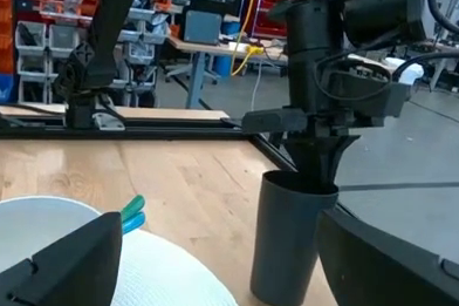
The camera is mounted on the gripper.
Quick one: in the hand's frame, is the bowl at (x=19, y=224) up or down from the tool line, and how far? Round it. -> 6 inches down.
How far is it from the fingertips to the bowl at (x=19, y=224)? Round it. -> 13 inches.
